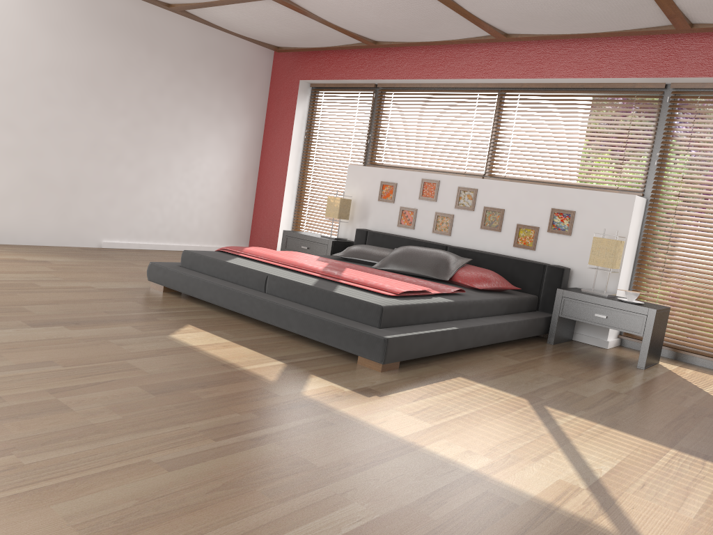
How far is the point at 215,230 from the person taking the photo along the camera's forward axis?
719 centimetres

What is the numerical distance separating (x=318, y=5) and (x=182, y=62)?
2.07 meters

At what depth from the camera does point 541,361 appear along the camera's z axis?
401 cm

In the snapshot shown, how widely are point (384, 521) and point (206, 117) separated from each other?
5.89 m

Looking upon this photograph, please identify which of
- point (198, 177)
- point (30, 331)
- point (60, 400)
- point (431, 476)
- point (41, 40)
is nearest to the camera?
point (431, 476)

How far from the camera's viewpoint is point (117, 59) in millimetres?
5925

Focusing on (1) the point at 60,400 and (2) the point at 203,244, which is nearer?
(1) the point at 60,400

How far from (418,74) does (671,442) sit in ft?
14.2

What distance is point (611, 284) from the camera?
479 cm

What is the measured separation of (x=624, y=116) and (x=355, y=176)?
2.61m

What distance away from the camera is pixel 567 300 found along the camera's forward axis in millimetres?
4566

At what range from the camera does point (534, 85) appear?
18.0 feet

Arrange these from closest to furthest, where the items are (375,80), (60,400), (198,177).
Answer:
(60,400), (375,80), (198,177)

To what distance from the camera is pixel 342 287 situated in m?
3.80

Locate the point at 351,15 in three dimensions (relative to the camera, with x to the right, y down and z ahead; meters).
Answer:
(-0.04, -2.07, 5.08)

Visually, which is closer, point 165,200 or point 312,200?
point 165,200

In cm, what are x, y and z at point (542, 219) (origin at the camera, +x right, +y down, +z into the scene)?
(155, -40, 515)

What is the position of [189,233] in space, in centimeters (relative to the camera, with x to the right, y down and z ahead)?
(-188, -38, 692)

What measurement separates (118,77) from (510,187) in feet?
12.7

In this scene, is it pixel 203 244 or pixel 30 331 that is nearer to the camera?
pixel 30 331

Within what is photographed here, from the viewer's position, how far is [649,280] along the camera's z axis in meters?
4.89

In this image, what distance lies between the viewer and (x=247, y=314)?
12.4ft

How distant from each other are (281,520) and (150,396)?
37.5 inches
